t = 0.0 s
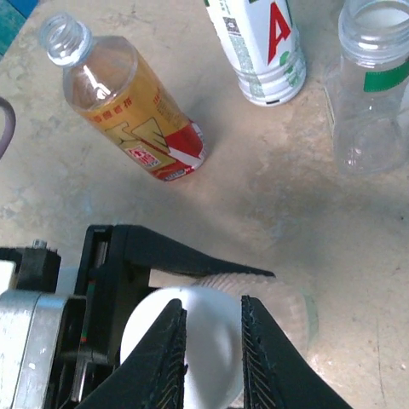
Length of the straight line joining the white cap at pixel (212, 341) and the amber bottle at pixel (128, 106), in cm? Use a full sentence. The real-world distance between the white cap at pixel (212, 341) and the amber bottle at pixel (128, 106) is approximately 18.8 centimetres.
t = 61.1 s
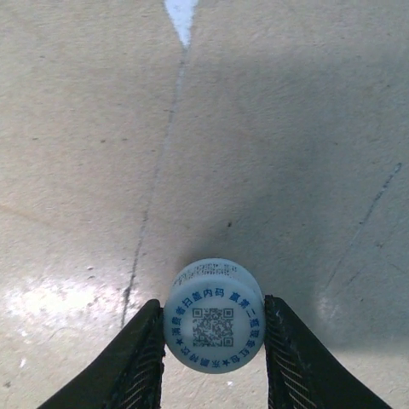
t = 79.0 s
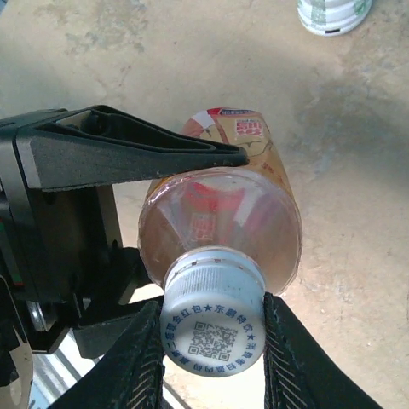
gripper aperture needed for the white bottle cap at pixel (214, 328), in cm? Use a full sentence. The white bottle cap at pixel (214, 328) is approximately 2.6 centimetres in width.
